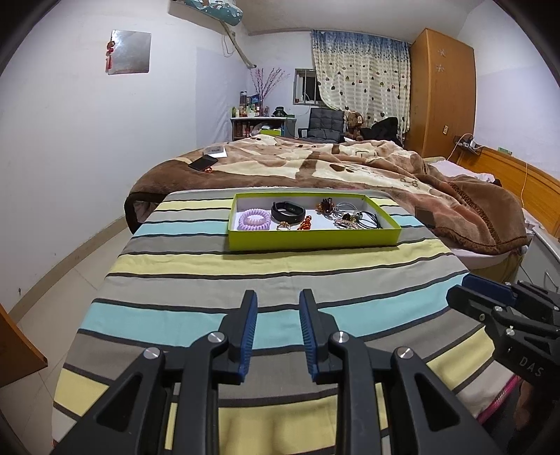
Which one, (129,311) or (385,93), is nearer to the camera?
(129,311)

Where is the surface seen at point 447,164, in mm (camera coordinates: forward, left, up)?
(1301, -1421, 639)

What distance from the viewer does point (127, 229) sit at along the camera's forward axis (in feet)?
4.414

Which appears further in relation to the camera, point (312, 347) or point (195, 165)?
point (195, 165)

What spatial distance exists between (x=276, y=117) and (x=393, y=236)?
2468mm

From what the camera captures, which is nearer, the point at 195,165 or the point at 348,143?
the point at 195,165

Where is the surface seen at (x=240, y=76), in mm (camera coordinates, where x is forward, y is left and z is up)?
(2239, 490, 2191)

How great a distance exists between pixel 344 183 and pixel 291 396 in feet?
2.626

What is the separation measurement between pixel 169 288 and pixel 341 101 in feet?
9.248

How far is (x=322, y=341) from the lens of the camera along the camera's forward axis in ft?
0.251

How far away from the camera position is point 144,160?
1.371 meters

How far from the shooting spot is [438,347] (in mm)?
162

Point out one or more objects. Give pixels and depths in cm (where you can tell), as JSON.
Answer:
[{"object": "phone", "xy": [204, 163], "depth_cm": 91.3}, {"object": "striped cloth", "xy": [280, 277], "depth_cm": 26.5}, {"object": "lime-green tray", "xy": [315, 239], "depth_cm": 30.7}, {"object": "red charm", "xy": [305, 223], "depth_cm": 36.1}, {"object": "black wristband", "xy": [288, 211]}, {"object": "brown blanket", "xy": [350, 168]}]

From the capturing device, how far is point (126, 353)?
15.1 cm

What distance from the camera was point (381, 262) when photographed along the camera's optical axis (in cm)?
29.4

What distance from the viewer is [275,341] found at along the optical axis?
18.8 cm

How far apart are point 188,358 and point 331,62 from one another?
10.094 ft

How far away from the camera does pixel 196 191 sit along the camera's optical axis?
504 mm
